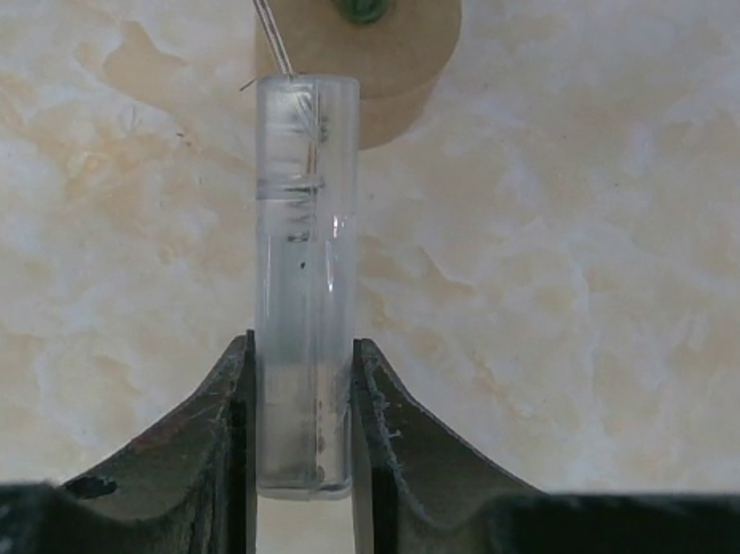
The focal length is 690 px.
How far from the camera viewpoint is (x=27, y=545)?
37 millimetres

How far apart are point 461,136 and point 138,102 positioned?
0.13 metres

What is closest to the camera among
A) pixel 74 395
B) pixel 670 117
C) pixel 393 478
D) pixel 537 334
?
pixel 393 478

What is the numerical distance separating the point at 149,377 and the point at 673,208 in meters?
0.23

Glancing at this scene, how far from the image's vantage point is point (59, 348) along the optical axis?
247 mm

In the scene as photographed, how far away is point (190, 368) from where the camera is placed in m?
0.25

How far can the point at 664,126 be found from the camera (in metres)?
0.31

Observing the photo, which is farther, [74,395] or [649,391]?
[649,391]

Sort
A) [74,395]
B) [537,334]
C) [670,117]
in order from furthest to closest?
[670,117] → [537,334] → [74,395]

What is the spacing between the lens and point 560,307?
0.28 metres

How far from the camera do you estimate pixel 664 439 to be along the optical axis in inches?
11.04

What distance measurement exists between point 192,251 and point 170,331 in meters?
0.03

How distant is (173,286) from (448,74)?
0.479 ft

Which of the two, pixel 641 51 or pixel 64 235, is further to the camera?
pixel 641 51

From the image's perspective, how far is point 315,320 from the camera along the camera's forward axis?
5.22 inches

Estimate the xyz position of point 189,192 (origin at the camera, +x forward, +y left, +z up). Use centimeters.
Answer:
(26.7, 7.1, 3.3)

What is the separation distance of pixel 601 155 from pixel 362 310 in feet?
0.41

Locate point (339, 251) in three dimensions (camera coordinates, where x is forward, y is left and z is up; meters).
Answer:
(0.135, 0.006, 0.005)

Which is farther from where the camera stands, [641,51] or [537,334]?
[641,51]

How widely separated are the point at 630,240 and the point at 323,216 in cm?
19.9

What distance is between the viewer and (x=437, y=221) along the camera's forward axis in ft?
0.93

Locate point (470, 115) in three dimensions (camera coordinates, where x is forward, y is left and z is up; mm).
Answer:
(294, -42, 69)

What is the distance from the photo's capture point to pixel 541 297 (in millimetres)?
283
